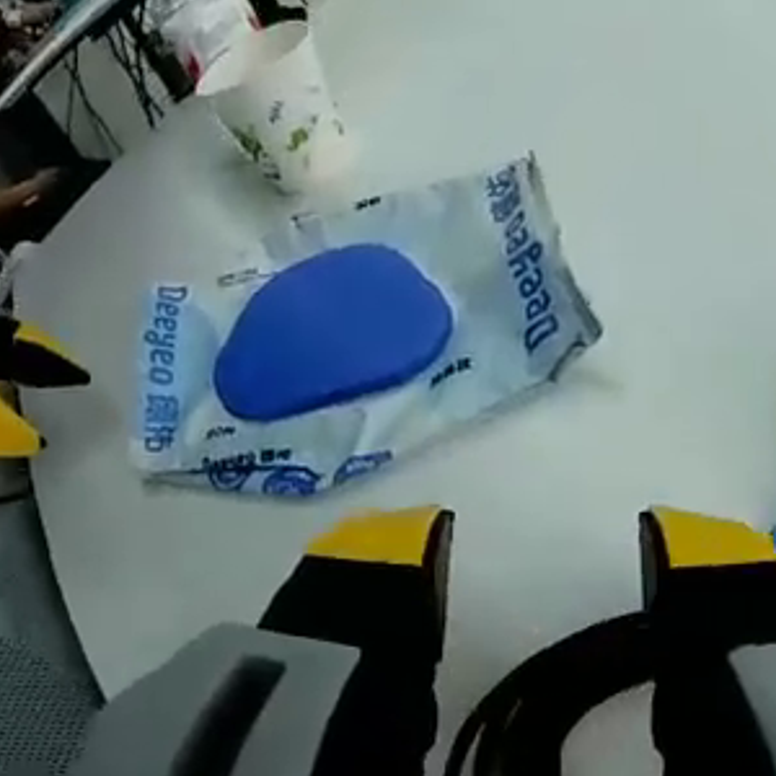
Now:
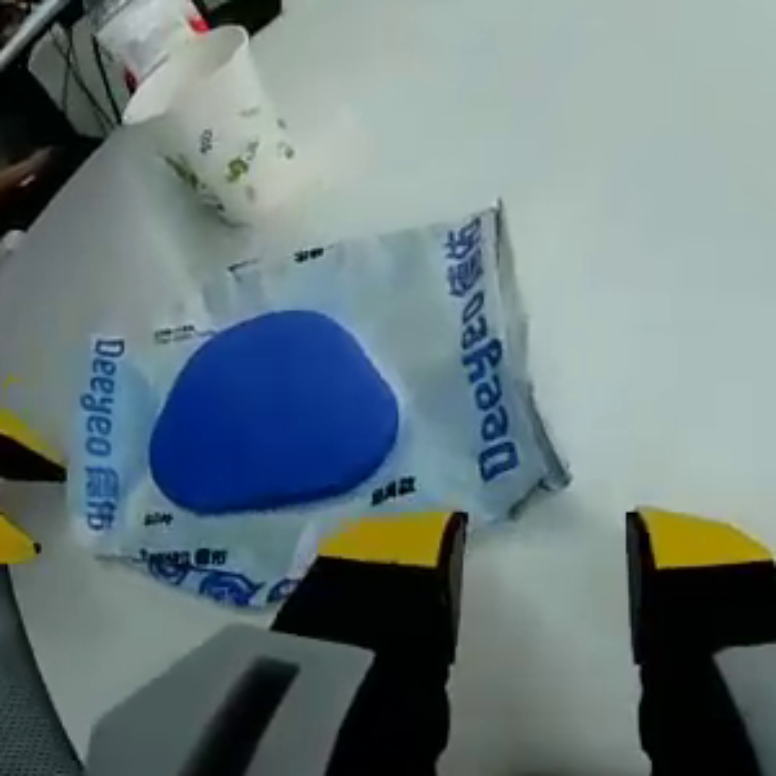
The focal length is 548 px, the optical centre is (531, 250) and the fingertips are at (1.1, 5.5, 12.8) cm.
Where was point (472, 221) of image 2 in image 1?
[507, 168]
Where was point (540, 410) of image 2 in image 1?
[578, 285]
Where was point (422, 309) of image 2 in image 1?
[470, 234]
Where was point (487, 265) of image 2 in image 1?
[524, 193]
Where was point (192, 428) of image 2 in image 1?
[259, 347]
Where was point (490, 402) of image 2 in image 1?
[532, 289]
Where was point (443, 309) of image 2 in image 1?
[488, 232]
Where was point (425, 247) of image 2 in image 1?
[469, 191]
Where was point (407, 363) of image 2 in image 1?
[458, 275]
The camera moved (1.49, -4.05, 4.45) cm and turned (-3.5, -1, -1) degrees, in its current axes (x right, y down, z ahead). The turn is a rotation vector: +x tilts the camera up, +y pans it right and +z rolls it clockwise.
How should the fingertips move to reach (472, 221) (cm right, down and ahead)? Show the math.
In image 1: (507, 168)
Lens distortion: small
Corrected for the turn = (507, 168) rotated by (3.5, 1, 1) degrees = (518, 133)
Parallax in y = 133 - 221 = -88 px
Pixels from centre = 133 - 250 = -117 px
Depth = (focal length · move down - pixels from centre · move ahead) / parallax = (548 · (-4.05) - (-117) · 4.45) / (-88) = (-2219.4 - (-520.65)) / (-88) = -1698.75 / (-88) = 19.3 cm
Right of the camera = (x - centre x) · depth / focal length = (472 - 531) · 19.3 / 548 = -2.1 cm
Down from the camera = (y - centre y) · depth / focal length = (221 - 250) · 19.3 / 548 = -1.0 cm
From the fingertips = (right, down, depth) - fingertips = (-2.1, -1.0, 19.3) - (1.1, 5.5, 12.8) = (-3.2, -6.5, 6.5) cm
Would closing now pinch that exact spot? no
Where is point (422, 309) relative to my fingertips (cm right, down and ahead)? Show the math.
In image 1: (470, 234)
Lens distortion: small
Corrected for the turn = (470, 234) rotated by (3.5, 1, 1) degrees = (480, 199)
Parallax in y = 199 - 309 = -110 px
Pixels from centre = 199 - 250 = -51 px
Depth = (focal length · move down - pixels from centre · move ahead) / parallax = (548 · (-4.05) - (-51) · 4.45) / (-110) = (-2219.4 - (-226.95)) / (-110) = -1992.45 / (-110) = 18.1 cm
Right of the camera = (x - centre x) · depth / focal length = (422 - 531) · 18.1 / 548 = -3.6 cm
Down from the camera = (y - centre y) · depth / focal length = (309 - 250) · 18.1 / 548 = 1.9 cm
From the fingertips = (right, down, depth) - fingertips = (-3.6, 1.9, 18.1) - (1.1, 5.5, 12.8) = (-4.7, -3.6, 5.3) cm
Would closing now pinch that exact spot? no
